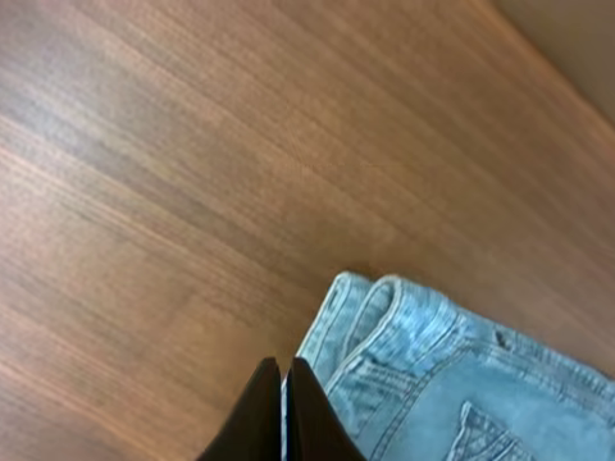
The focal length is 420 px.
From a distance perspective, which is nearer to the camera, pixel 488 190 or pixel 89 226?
pixel 89 226

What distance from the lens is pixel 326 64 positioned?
0.268 meters

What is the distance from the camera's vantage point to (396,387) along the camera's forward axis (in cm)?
23.6

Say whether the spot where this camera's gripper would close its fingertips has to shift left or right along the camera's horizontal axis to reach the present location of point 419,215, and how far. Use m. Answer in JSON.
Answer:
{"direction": "right", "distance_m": 0.082}

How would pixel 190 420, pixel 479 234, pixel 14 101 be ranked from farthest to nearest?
pixel 479 234 > pixel 190 420 > pixel 14 101

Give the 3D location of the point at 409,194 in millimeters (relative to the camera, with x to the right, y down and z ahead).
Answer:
(69, -25, 286)

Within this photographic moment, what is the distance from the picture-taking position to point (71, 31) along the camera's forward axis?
0.741 feet

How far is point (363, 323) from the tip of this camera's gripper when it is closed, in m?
0.151

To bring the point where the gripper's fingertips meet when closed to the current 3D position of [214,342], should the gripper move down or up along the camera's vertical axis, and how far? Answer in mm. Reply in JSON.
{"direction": "down", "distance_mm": 34}

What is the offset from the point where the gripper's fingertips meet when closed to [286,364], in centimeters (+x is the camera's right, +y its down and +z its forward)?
(-0.8, 5.1, 16.8)

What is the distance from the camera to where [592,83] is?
315 millimetres

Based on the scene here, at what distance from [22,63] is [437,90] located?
257mm

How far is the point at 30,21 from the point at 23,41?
0.012 metres

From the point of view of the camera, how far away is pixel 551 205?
32.0cm

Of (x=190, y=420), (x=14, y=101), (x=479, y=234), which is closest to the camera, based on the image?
(x=14, y=101)

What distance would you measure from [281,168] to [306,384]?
19.7 cm

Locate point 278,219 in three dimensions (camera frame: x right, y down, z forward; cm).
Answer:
(-1.8, -0.7, 26.1)

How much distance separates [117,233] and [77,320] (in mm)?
54

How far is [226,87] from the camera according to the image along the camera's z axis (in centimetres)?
25.1

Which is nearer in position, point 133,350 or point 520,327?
point 133,350

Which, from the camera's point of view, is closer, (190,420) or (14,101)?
(14,101)

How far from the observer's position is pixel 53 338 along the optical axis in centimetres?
22.5

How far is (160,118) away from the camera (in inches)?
9.45

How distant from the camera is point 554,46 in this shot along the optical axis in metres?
0.306

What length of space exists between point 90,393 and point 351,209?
0.630ft

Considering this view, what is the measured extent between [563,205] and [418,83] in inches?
5.84

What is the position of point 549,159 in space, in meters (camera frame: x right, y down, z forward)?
(0.181, -0.053, 0.319)
